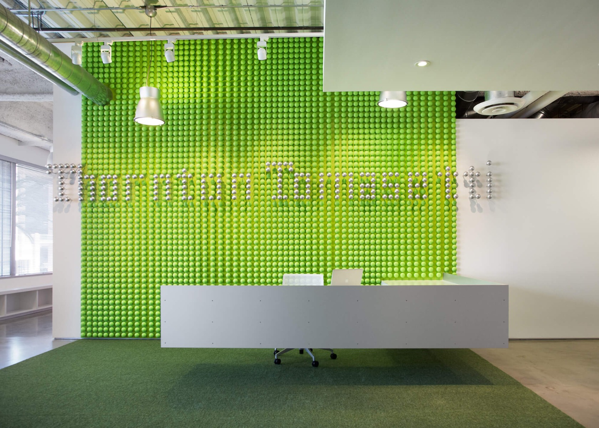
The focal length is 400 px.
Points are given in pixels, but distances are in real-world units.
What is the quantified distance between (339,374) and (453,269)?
8.57 feet

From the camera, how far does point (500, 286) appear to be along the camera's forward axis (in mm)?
4211

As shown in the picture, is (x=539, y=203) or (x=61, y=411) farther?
(x=539, y=203)

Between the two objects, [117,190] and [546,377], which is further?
[117,190]

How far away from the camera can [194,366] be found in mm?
4707

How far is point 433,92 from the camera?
6.15m

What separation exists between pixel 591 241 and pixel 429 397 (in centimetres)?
412

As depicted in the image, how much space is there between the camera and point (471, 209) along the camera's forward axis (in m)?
6.05

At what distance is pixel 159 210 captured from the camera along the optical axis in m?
6.17

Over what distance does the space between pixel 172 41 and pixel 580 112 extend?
6.67m

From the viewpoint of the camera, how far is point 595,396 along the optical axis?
3859 mm

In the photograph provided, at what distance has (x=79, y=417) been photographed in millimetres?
3354

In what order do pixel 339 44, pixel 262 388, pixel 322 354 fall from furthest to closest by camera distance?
pixel 322 354 > pixel 262 388 > pixel 339 44

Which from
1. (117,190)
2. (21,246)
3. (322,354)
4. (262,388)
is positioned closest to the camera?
(262,388)

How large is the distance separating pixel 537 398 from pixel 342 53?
367 centimetres

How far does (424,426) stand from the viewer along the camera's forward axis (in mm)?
3213

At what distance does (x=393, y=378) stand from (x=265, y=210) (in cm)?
296

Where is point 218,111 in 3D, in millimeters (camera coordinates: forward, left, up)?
(6238, 1263, 1590)

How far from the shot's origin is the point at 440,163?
6.09m

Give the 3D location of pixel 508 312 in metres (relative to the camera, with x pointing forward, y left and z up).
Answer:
(4.34, -2.26, -1.07)

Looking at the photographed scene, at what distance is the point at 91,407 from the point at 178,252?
2.82 meters

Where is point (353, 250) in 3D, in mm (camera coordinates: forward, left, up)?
(6020, -811, -554)

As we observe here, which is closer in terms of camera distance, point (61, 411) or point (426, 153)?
point (61, 411)
